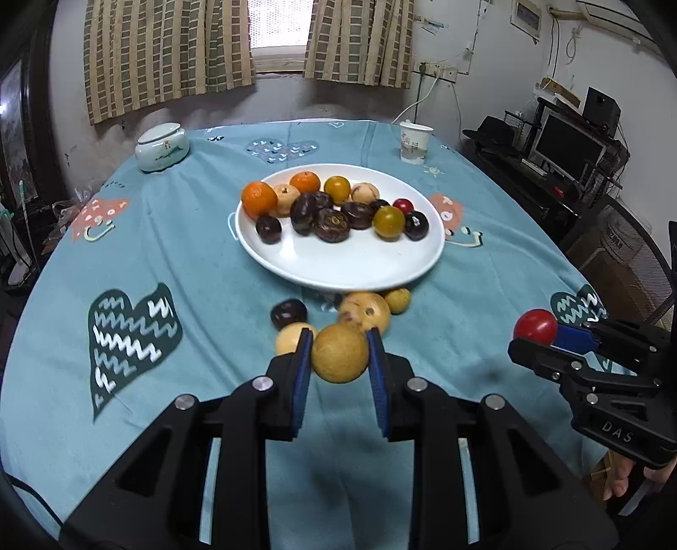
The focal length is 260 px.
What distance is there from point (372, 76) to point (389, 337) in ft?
3.310

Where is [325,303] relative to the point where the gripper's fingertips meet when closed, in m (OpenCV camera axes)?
(-0.012, 0.000, 0.122)

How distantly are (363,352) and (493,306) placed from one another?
225mm

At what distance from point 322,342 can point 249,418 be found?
5.1 centimetres

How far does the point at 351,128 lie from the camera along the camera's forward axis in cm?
62.7

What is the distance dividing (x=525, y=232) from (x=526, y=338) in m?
0.333

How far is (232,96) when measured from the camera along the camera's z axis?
0.901 m

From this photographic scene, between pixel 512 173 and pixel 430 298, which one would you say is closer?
pixel 430 298

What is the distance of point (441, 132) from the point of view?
47.07 inches

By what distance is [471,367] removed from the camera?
0.209 m

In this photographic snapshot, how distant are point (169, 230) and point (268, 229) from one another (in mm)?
159

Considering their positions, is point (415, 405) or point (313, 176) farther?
point (313, 176)

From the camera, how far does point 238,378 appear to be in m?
0.187

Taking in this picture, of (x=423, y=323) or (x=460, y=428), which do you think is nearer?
(x=460, y=428)

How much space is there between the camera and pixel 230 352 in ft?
0.666

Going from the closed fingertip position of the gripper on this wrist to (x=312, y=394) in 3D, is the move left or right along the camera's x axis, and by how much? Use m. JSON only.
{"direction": "left", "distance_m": 0.020}

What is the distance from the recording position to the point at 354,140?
57.4 cm

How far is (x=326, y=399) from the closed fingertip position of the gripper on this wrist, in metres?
0.087

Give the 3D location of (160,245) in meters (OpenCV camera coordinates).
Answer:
(-0.231, -0.030, 0.282)

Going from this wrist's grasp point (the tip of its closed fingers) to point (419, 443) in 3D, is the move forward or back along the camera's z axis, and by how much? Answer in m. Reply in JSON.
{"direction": "back", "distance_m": 0.075}

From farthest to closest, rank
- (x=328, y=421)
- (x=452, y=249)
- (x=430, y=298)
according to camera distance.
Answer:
(x=452, y=249)
(x=430, y=298)
(x=328, y=421)

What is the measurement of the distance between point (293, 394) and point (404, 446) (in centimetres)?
13.9

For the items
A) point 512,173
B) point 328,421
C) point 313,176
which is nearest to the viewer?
point 328,421

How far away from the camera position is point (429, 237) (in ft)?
1.014

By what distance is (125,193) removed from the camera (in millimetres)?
372

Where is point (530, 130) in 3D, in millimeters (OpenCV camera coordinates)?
(1161, -833, 1084)

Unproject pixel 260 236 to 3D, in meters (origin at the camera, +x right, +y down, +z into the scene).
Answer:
(-0.088, -0.036, 0.284)
